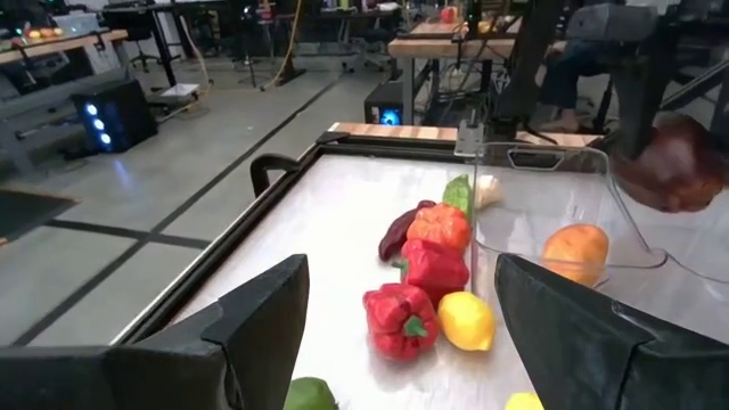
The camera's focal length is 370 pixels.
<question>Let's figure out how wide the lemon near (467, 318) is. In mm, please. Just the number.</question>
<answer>52</answer>
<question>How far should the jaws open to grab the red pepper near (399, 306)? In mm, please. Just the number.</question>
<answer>64</answer>
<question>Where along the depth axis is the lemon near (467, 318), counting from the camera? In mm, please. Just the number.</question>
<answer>355</answer>
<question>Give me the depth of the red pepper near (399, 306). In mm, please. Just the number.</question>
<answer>345</answer>
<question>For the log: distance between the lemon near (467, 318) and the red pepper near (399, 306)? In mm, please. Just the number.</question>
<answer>69</answer>
